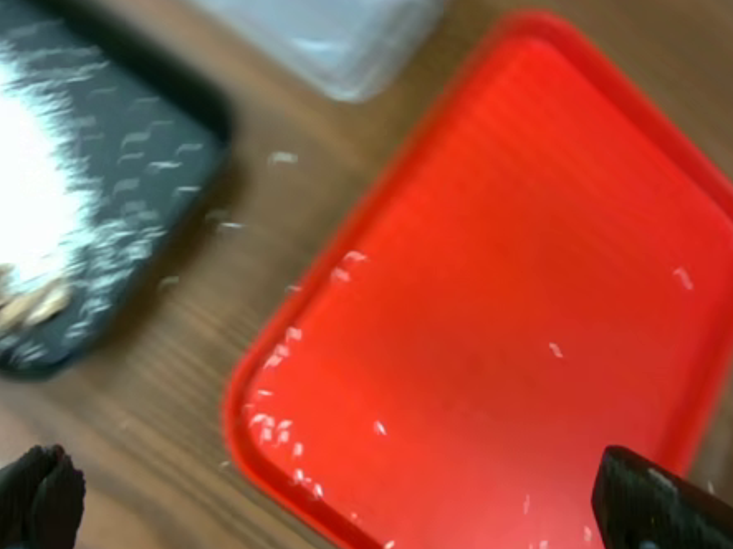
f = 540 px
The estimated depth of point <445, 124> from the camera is 39 centimetres.
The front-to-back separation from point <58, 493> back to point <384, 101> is 30 centimetres.
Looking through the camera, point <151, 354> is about 30 centimetres away.
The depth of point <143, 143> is 31 centimetres.
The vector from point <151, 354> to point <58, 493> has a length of 22 centimetres.
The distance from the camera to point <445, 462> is 34 centimetres.
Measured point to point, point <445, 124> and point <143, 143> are 21 centimetres apart.
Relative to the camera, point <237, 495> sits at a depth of 30 centimetres.
